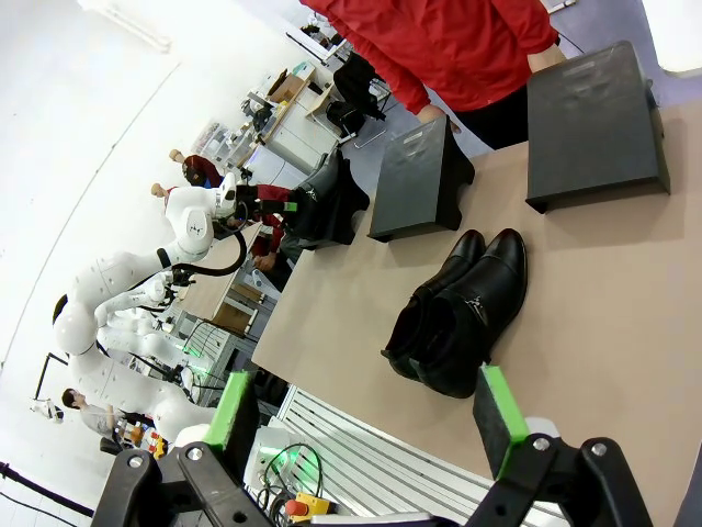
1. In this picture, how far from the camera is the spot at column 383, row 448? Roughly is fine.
0.79 m
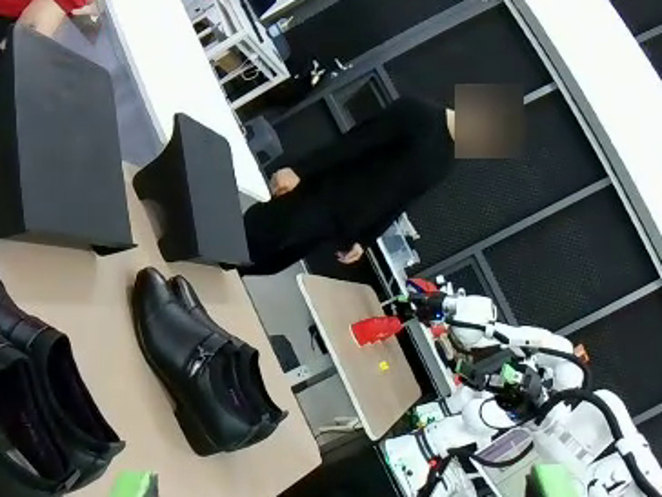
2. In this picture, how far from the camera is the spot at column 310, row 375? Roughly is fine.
2.15 m
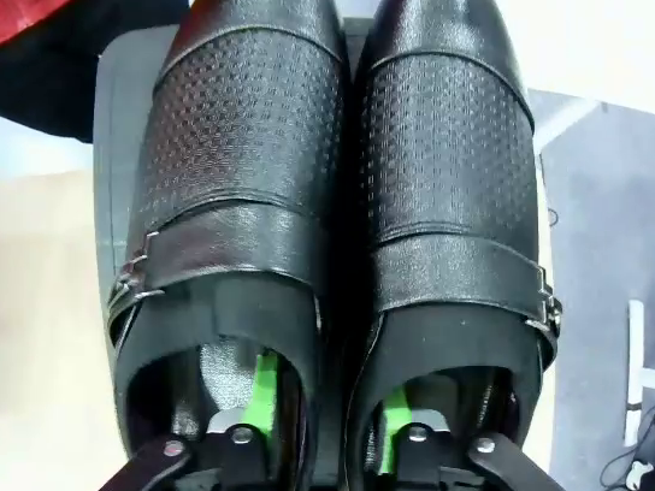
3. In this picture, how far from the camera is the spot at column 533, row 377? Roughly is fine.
0.11 m
